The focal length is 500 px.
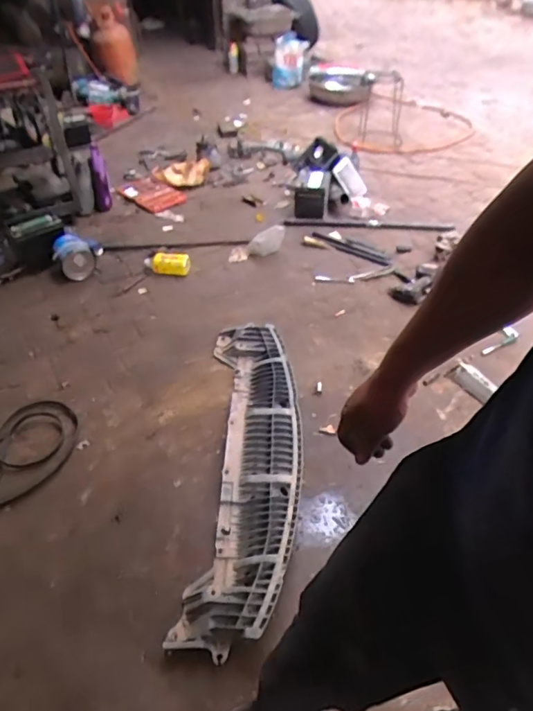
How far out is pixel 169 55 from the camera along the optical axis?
2.317 m

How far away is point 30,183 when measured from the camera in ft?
6.370

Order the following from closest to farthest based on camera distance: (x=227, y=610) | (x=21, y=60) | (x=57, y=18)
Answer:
1. (x=227, y=610)
2. (x=21, y=60)
3. (x=57, y=18)

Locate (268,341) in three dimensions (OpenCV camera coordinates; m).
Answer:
(0.006, -0.047, 1.771)

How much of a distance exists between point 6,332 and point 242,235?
99.9 centimetres

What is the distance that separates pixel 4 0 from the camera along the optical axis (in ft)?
5.656

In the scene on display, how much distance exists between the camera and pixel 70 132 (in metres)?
2.139

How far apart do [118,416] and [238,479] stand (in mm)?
455

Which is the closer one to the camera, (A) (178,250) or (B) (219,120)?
(A) (178,250)

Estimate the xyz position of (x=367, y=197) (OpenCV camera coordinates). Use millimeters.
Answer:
(505, -794, 2531)

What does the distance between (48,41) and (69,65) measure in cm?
34.8

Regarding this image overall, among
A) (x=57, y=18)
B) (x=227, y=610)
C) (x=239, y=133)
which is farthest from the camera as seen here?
(x=239, y=133)

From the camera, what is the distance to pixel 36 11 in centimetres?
191.4

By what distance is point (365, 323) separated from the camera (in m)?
1.937

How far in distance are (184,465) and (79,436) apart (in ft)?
1.058

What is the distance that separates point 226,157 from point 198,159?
0.777 ft

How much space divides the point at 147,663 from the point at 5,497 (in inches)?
22.78

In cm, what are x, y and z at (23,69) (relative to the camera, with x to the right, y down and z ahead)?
(-87.3, -102.8, 181.6)

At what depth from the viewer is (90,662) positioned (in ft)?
3.674

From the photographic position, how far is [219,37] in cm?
249.6

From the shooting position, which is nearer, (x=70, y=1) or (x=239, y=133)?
(x=70, y=1)

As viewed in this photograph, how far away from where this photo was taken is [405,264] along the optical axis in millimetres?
2217

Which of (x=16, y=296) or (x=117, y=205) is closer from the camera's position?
(x=16, y=296)
